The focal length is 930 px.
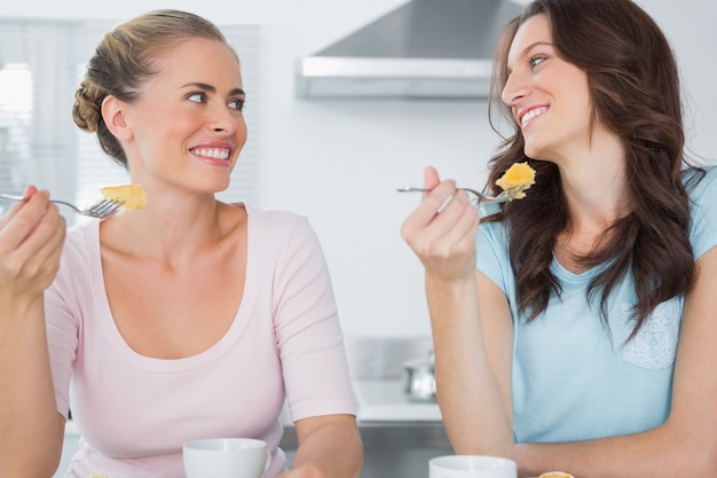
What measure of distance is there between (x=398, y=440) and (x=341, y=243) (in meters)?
1.25

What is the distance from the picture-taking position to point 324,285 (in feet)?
5.87

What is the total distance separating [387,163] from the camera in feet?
12.8

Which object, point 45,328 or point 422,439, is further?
point 422,439

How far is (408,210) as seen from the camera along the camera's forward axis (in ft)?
12.9

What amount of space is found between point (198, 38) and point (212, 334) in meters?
0.58

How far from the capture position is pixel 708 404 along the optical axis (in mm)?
1558

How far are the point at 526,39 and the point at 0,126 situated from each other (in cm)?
287

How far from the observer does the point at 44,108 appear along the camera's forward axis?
3984 mm

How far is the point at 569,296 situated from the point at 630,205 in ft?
0.75

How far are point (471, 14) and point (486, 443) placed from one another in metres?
2.14

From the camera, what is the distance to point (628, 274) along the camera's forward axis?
176 cm

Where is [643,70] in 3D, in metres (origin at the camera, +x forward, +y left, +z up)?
(1.77, -0.54, 0.32)

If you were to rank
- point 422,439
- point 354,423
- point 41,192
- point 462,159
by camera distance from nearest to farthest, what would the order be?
point 41,192
point 354,423
point 422,439
point 462,159

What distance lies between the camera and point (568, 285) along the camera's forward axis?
5.81 ft

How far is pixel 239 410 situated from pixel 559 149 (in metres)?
0.77

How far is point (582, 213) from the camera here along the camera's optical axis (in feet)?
6.08

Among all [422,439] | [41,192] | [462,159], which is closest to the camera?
[41,192]

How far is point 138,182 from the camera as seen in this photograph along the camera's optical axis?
1.88 m

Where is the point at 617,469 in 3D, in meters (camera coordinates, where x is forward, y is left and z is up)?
(1.52, -0.42, -0.38)

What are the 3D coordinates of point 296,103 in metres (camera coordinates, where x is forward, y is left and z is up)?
(3.90, 0.26, 0.57)

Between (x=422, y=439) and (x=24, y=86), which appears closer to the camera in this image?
(x=422, y=439)

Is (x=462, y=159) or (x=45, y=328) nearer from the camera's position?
(x=45, y=328)
